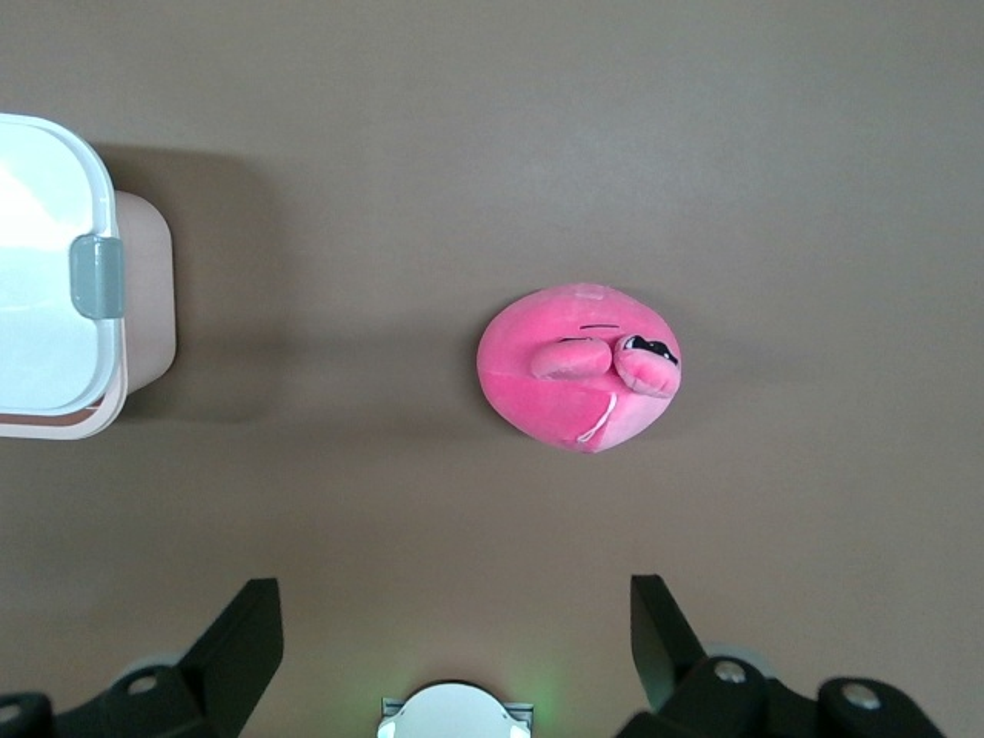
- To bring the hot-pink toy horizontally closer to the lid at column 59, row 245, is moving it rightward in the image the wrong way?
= yes
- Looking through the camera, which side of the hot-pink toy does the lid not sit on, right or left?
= right
